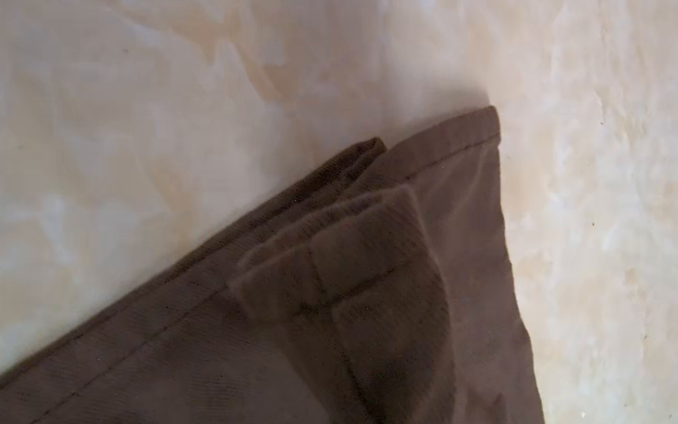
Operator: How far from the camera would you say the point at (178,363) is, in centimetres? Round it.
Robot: 14 cm
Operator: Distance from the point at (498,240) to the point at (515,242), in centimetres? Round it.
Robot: 2 cm
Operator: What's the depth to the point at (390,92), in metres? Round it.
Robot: 0.17 m
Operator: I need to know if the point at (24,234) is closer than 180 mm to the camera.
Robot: yep
